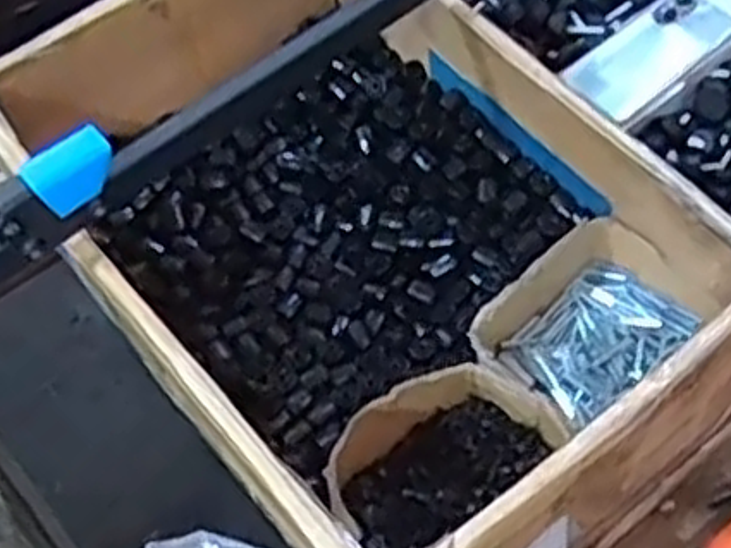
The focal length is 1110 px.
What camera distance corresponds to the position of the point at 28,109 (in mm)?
896

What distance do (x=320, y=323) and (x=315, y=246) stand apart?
7.4 cm

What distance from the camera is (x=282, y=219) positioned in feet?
3.13

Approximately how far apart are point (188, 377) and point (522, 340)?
287mm

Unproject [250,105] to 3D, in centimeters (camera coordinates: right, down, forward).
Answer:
(-9.9, -14.7, 98.4)

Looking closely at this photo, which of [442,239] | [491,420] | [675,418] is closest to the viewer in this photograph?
[675,418]

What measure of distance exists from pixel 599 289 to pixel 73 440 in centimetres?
44.3

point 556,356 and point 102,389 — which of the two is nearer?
point 556,356

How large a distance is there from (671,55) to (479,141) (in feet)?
0.63

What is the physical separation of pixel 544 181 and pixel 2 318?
18.84 inches

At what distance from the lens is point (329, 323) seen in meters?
0.90

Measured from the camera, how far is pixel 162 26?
3.062 feet

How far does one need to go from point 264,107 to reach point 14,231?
1.082 feet

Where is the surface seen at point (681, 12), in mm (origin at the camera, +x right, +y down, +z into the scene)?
(284, -235, 972)

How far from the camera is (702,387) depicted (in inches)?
28.97

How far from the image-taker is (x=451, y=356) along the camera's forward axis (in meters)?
0.86

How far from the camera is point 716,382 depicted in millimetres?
749

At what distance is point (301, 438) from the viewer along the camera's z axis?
32.87 inches

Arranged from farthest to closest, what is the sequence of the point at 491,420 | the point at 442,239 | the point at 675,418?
the point at 442,239 > the point at 491,420 > the point at 675,418

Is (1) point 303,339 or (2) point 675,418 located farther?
(1) point 303,339

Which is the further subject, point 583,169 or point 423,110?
point 423,110

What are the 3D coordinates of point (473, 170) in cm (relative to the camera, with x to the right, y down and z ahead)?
(8.9, -8.5, 90.9)

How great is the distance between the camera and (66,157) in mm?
713
